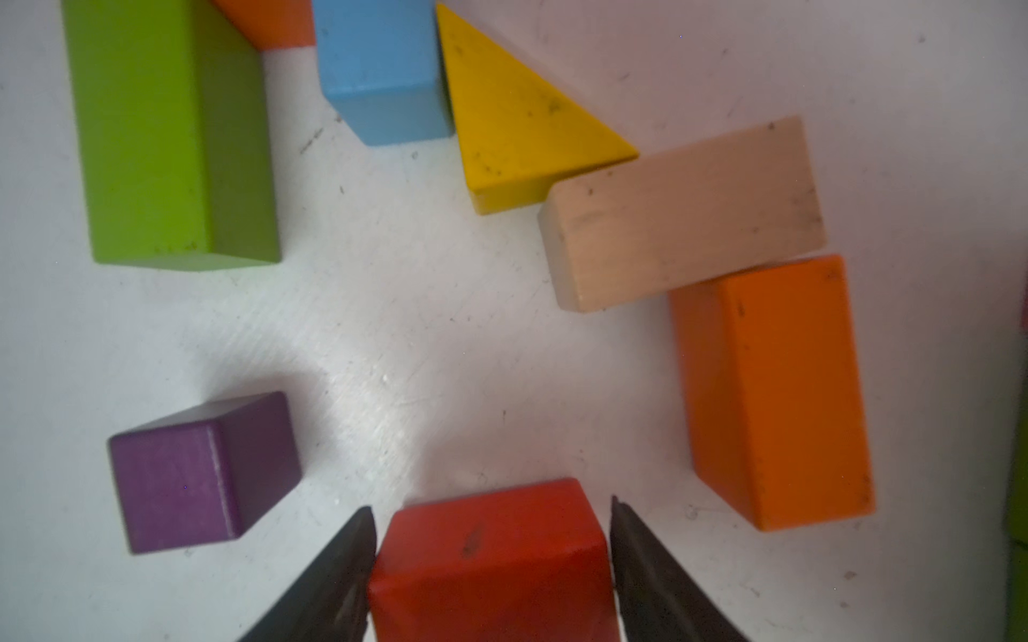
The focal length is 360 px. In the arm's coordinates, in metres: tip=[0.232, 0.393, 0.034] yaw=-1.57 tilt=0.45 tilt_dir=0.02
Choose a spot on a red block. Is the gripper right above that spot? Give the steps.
Red block: at (489, 560)
Going straight down, the gripper lands at: (500, 526)
Error right in the image ≈ -0.002 m
Error up in the image ≈ 0.001 m
Image right, in the arm's axes = (cos(yaw), sin(yaw)) = (cos(-1.57), sin(-1.57)) = (0.001, -1.000)
Image up, in the arm's axes = (-sin(yaw), cos(yaw)) = (1.000, 0.001)
Move = error right × image right + error up × image up = -0.002 × (0.001, -1.000) + 0.001 × (1.000, 0.001) = (0.001, 0.002) m
Goal = tip + move = (0.232, 0.393) + (0.001, 0.002) = (0.233, 0.395) m
Distance to move = √(0.001² + 0.002²) = 0.002 m
Lined up (within 0.02 m)? 0.002 < 0.02, so yes
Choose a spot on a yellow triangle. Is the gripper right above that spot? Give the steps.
Yellow triangle: at (517, 111)
Going straight down, the gripper lands at: (500, 526)
Error right in the image ≈ 0.003 m
Error up in the image ≈ 0.098 m
Image right, in the arm's axes = (cos(yaw), sin(yaw)) = (cos(-1.57), sin(-1.57)) = (0.001, -1.000)
Image up, in the arm's axes = (-sin(yaw), cos(yaw)) = (1.000, 0.001)
Move = error right × image right + error up × image up = 0.003 × (0.001, -1.000) + 0.098 × (1.000, 0.001) = (0.098, -0.003) m
Goal = tip + move = (0.232, 0.393) + (0.098, -0.003) = (0.330, 0.390) m
Distance to move = √(0.098² + (-0.003)²) = 0.098 m
Lined up (within 0.02 m)? 0.098 ≥ 0.02, so no
